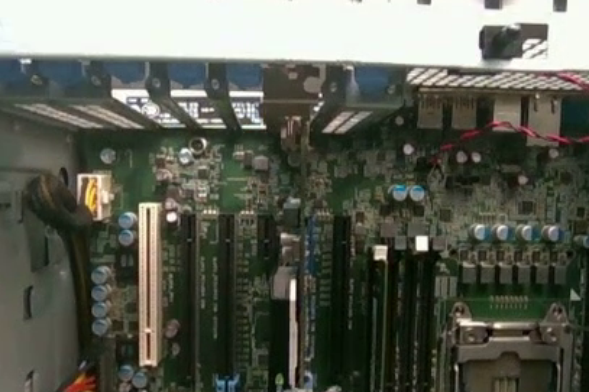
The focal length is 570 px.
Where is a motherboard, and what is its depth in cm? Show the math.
Position in the image: (391, 268)
Edges: (91, 278), (586, 292)
Size in the image = √((586 - 91)² + (292 - 278)²) = 495 px
Physical size ≈ 27.3 cm
Depth = focal length × physical size / size in the image = 570 × 27.3 / 495 = 31.4 cm
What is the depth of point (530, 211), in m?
0.314
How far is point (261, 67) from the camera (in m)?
0.188
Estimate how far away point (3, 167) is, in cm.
22.4
